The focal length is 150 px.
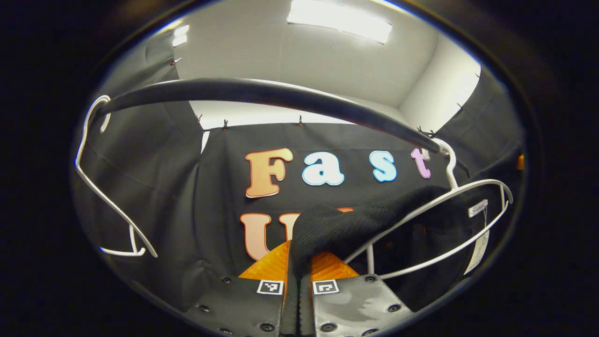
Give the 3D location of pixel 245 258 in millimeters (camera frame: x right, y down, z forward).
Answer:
(-272, 519, 618)

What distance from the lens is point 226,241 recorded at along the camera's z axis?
0.668m

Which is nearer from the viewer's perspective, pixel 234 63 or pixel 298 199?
pixel 298 199

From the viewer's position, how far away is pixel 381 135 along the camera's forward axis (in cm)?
99.4

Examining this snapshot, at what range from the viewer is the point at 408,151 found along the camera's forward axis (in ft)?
2.981

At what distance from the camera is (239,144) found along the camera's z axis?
3.120ft

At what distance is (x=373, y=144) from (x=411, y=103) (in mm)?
1959

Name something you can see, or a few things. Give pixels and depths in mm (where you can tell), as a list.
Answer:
- thin white wire hanger (443,195)
- round dark rail (262,93): 65 mm

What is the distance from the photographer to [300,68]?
1523 mm

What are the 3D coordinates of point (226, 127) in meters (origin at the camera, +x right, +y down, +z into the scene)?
(-0.565, -0.381, 1.036)

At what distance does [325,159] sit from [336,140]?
20.0 cm

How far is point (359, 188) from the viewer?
77.5 cm

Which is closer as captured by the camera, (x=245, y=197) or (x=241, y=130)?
(x=245, y=197)

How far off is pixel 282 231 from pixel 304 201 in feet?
0.675

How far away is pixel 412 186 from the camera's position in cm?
74.8

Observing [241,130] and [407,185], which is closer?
[407,185]

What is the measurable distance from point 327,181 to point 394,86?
2336 millimetres

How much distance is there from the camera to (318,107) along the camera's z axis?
76 mm
